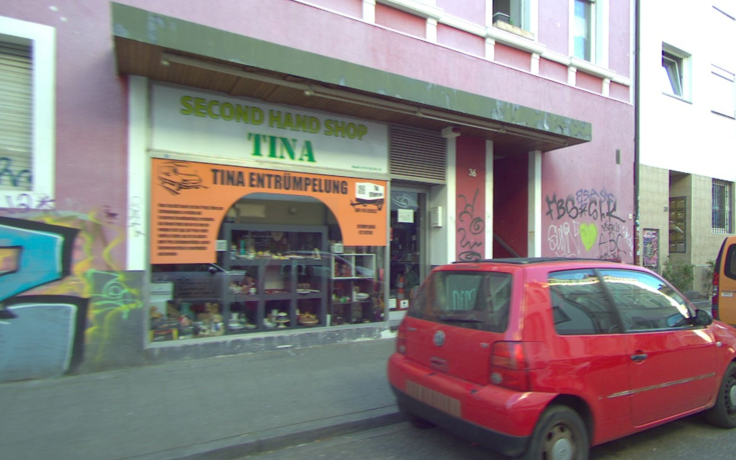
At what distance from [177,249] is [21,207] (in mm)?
1504

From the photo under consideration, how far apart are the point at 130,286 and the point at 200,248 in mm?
850

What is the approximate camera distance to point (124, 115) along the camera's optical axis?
4945 mm

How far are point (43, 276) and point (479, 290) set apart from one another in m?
4.41

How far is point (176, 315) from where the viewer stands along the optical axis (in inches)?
215

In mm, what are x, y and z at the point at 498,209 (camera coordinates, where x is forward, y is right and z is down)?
(8878, 2711, -401)

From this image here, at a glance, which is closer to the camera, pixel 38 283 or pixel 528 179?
pixel 38 283

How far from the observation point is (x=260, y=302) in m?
6.76

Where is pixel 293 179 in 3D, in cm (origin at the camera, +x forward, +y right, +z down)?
(590, -100, -66)

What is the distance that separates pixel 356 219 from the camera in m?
6.32

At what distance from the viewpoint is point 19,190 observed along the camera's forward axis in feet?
14.7

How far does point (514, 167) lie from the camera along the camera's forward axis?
8.55 m

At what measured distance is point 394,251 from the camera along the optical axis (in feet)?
30.0

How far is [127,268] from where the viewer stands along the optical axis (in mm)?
4919

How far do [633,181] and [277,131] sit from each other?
8299mm

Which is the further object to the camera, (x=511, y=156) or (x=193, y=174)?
(x=511, y=156)

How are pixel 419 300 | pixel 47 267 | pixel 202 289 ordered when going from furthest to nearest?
pixel 202 289
pixel 47 267
pixel 419 300

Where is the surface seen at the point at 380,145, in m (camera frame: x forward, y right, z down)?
(6.55, 0.20, -1.22)

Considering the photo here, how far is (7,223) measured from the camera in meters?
4.45

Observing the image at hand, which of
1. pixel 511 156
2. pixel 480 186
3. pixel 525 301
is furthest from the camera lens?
pixel 511 156

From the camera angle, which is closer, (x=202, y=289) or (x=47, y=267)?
(x=47, y=267)

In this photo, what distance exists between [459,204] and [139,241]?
478cm

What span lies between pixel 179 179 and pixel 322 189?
1.85m
